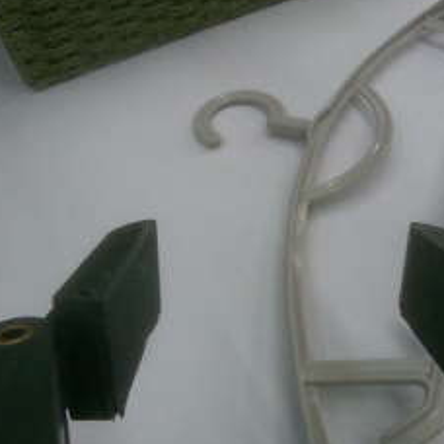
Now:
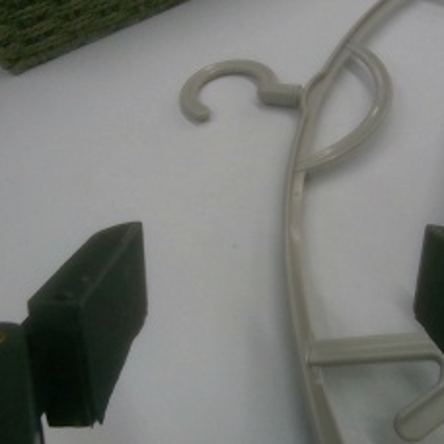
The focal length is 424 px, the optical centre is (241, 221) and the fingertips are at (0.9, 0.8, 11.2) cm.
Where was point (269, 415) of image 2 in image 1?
[267, 430]
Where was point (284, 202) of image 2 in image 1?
[288, 229]
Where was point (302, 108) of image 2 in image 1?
[308, 140]
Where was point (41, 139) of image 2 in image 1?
[60, 154]
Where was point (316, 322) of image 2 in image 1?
[314, 344]
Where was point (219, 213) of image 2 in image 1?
[226, 236]
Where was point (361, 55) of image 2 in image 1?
[365, 93]
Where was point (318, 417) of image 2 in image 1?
[312, 433]
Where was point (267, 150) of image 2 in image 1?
[274, 179]
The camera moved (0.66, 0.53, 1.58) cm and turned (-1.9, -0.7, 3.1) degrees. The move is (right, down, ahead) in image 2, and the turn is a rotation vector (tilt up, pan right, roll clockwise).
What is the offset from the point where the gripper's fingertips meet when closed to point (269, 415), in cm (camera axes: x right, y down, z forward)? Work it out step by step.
Match in image 1: (267, 430)
Lens distortion: small
Without the rotation = (267, 430) rotated by (1.9, 0.7, -3.1) degrees = (282, 411)
Disparity in x = 282 - 269 = 13 px
Pixels from centre = 282 - 241 = 41 px
Depth = (focal length * move right - pixels from centre * move ahead) / disparity = (424 * 0.66 - 41 * 1.58) / 13 = (279.84 - 64.78) / 13 = 215.06 / 13 = 16.5 cm
Right of the camera = (x - centre x) * depth / focal length = (269 - 241) * 16.5 / 424 = 1.1 cm
Down from the camera = (y - centre y) * depth / focal length = (415 - 221) * 16.5 / 424 = 7.5 cm
Offset = (right, down, depth) - fingertips = (1.1, 7.5, 16.5) - (0.9, 0.8, 11.2) = (0.2, 6.7, 5.3) cm
Would closing now pinch that exact spot? no
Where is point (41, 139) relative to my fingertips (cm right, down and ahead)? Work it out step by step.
Match in image 1: (60, 154)
Lens distortion: small
Without the rotation = (60, 154) rotated by (1.9, 0.7, -3.1) degrees = (61, 150)
Disparity in x = 61 - 41 = 20 px
Pixels from centre = 61 - 241 = -180 px
Depth = (focal length * move right - pixels from centre * move ahead) / disparity = (424 * 0.66 - (-180) * 1.58) / 20 = (279.84 - (-284.4)) / 20 = 564.24 / 20 = 28.2 cm
Right of the camera = (x - centre x) * depth / focal length = (41 - 241) * 28.2 / 424 = -13.3 cm
Down from the camera = (y - centre y) * depth / focal length = (139 - 221) * 28.2 / 424 = -5.5 cm
Offset = (right, down, depth) - fingertips = (-13.3, -5.5, 28.2) - (0.9, 0.8, 11.2) = (-14.2, -6.3, 17.0) cm
Would closing now pinch that exact spot? no
